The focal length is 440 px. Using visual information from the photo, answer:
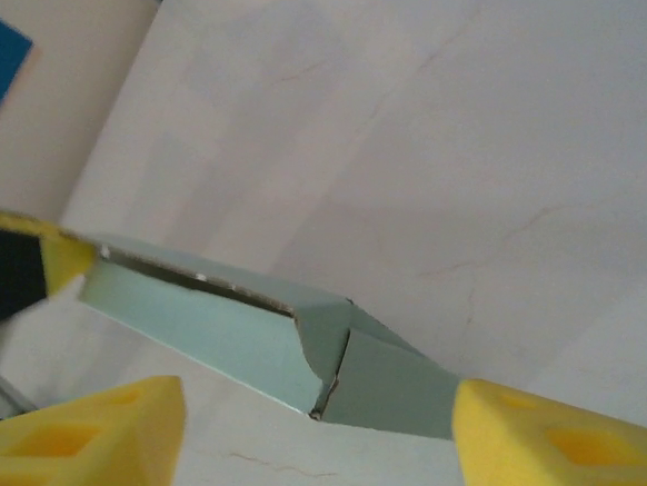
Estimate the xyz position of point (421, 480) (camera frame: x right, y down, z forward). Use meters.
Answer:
(0.053, 0.128, 0.234)

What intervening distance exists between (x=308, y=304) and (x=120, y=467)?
0.248 feet

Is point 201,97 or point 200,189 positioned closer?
point 200,189

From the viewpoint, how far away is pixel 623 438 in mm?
67

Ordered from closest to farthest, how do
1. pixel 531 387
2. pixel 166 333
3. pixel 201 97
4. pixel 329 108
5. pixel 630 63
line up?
pixel 166 333 → pixel 531 387 → pixel 630 63 → pixel 329 108 → pixel 201 97

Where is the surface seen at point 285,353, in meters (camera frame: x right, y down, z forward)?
(-0.014, 0.039, 0.153)

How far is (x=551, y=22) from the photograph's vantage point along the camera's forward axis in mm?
290

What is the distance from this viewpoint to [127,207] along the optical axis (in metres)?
0.556

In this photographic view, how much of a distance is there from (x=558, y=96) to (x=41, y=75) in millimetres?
752

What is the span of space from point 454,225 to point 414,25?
193mm

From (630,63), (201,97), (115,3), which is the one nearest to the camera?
(630,63)

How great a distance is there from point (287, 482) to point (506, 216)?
0.710 ft

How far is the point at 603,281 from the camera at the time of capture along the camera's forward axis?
0.718 ft

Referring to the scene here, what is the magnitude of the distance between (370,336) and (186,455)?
264 mm

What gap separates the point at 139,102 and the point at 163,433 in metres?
0.680

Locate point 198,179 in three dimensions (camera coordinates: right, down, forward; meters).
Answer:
(-0.138, -0.070, 0.477)

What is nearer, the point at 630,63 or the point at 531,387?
the point at 531,387

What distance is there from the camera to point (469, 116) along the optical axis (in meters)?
0.301

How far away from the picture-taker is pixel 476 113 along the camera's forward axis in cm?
29.9

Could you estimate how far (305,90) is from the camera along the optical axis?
42.2 centimetres

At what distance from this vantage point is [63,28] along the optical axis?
70.8 cm

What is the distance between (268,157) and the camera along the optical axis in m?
0.417

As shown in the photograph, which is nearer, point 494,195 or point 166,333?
point 166,333
